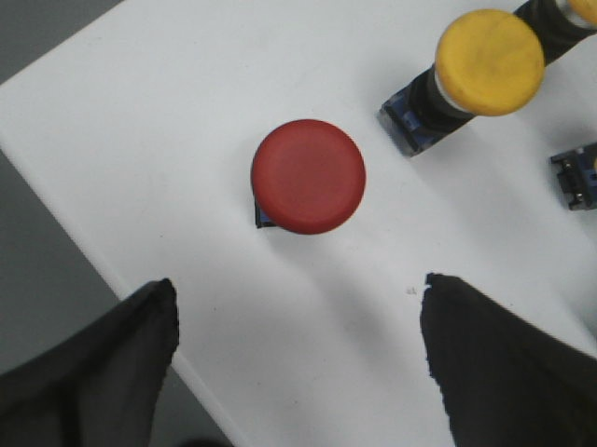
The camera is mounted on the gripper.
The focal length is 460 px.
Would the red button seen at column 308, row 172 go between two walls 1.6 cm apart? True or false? False.
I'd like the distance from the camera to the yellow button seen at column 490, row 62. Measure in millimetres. Around 157 mm.
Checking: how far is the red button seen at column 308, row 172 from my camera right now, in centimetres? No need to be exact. Around 15 cm.
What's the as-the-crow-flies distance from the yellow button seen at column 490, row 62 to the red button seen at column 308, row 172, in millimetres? Around 73 mm.
